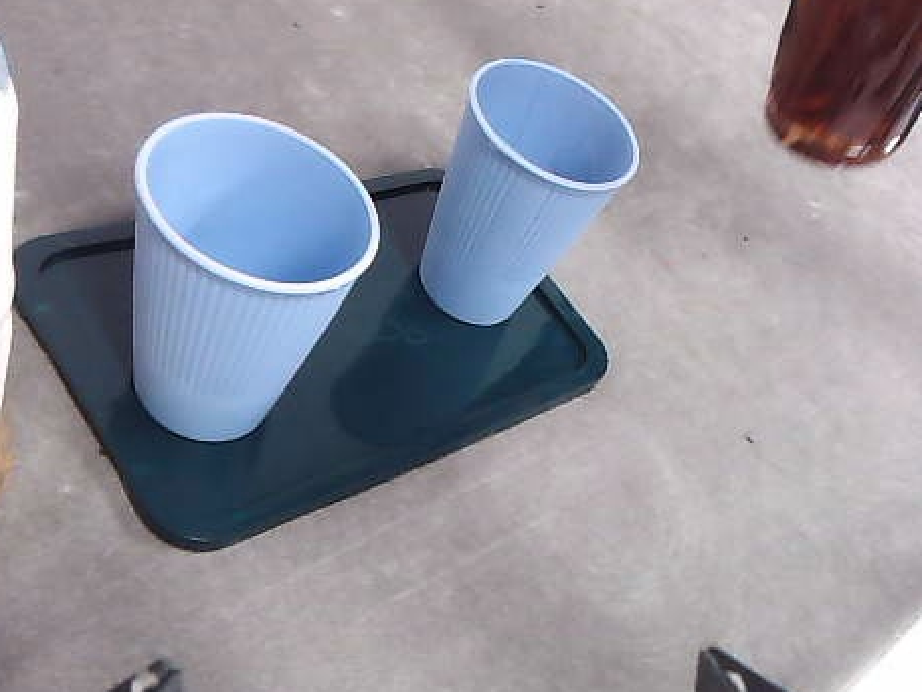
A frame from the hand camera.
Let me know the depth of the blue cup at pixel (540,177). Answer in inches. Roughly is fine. Approximately 15 inches
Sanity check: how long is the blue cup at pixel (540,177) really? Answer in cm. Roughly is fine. Approximately 12 centimetres
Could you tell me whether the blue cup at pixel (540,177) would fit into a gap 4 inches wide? Yes
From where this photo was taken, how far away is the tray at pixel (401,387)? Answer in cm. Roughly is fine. Approximately 44 centimetres
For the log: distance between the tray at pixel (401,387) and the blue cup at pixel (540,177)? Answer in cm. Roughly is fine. Approximately 12 centimetres
